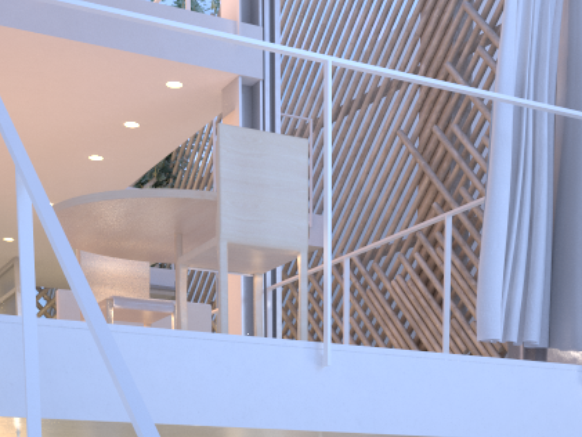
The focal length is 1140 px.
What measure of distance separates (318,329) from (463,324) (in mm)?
1241

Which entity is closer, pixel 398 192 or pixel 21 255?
pixel 21 255

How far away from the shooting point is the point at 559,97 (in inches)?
111

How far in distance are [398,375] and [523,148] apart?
2.08 feet

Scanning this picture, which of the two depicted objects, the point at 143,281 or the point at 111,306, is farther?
the point at 143,281

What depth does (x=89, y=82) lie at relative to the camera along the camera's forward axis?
14.9 feet

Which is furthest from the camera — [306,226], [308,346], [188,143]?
[188,143]

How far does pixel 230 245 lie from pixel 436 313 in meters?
3.56

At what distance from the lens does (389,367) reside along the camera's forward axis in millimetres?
2340

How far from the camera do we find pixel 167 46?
436cm

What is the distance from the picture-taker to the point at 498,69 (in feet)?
8.96

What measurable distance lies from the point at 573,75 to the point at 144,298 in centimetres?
123

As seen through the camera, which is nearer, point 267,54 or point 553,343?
point 553,343

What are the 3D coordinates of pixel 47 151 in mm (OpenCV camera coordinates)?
(-999, -238, 5288)

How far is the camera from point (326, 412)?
2.26 meters

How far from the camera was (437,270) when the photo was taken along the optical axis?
605cm

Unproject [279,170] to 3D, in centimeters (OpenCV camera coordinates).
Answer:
(-2, -8, 249)

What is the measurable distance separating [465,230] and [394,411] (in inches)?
143

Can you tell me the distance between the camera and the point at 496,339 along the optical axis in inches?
102

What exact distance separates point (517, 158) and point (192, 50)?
1890 mm

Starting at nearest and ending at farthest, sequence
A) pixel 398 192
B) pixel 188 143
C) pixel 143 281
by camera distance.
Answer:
pixel 143 281 < pixel 398 192 < pixel 188 143

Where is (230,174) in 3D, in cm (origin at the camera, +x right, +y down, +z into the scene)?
(-12, -7, 244)

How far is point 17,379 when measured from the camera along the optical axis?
2.01 metres
